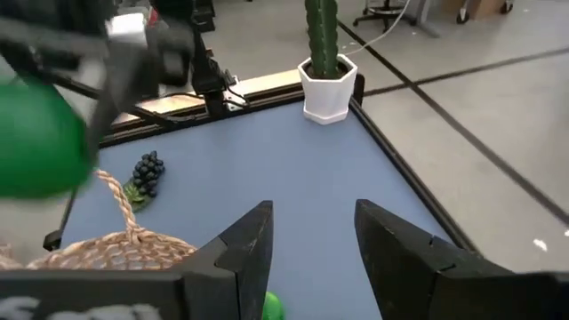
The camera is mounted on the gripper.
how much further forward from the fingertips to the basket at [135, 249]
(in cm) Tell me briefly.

The basket at [135, 249] is 22.4 cm ahead.

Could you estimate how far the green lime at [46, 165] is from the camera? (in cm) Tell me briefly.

The camera is 14.9 cm from the green lime at [46, 165].

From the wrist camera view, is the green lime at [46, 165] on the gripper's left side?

Yes.

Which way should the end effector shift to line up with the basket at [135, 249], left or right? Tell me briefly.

left

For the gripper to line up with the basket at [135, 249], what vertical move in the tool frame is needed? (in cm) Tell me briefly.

Move 19.2 cm down.

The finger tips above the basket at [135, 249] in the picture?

Yes.

